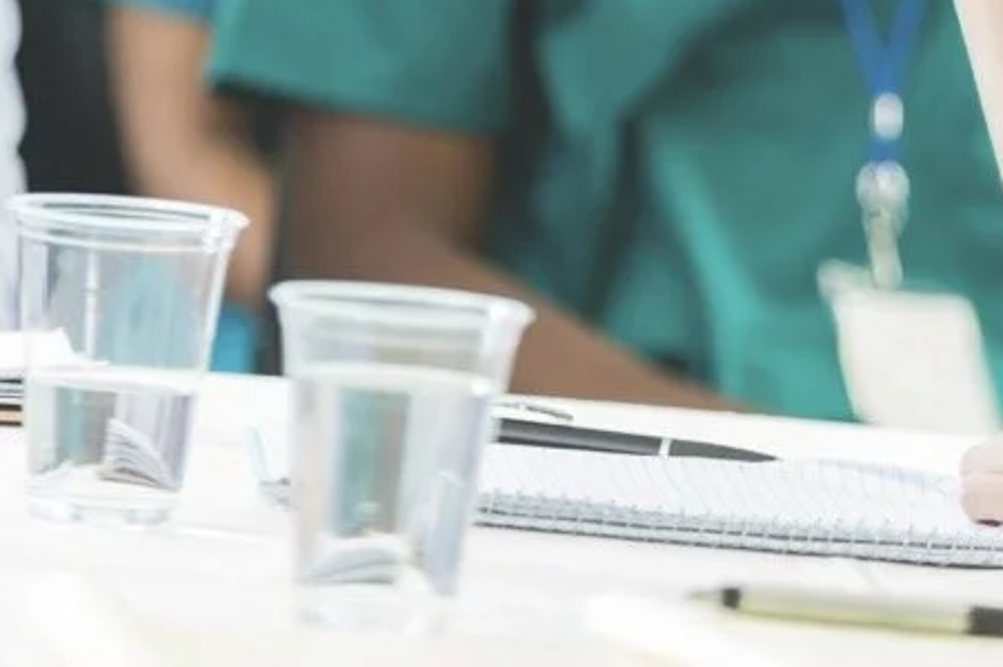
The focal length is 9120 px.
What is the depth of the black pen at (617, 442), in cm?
287.3
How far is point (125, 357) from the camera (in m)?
2.659
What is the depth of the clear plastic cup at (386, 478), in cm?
252.0
